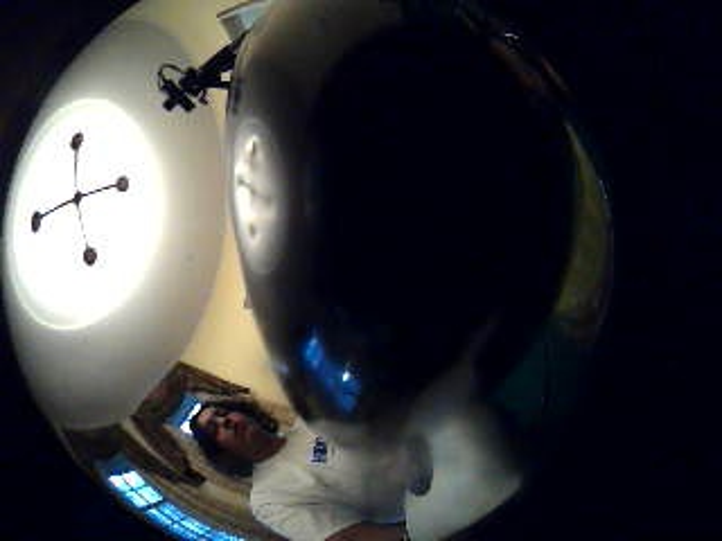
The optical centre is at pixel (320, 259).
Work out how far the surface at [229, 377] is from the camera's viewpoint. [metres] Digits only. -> 2.19
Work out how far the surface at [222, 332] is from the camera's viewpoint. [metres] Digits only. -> 2.73
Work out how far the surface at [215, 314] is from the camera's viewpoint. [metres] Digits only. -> 2.96
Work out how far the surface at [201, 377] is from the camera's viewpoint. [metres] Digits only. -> 2.06
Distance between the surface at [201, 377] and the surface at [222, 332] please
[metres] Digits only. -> 0.88
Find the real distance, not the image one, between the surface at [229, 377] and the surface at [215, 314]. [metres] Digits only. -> 1.25
